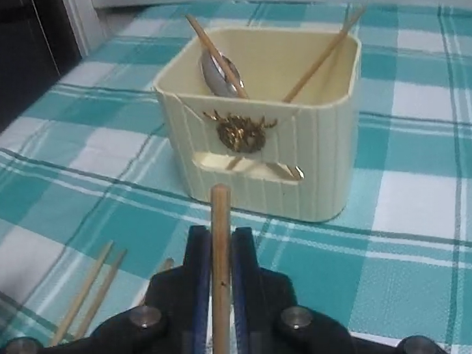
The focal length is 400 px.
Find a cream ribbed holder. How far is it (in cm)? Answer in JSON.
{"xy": [309, 135], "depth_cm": 28.0}
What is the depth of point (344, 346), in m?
0.07
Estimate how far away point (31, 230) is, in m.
0.38
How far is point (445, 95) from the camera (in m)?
0.45
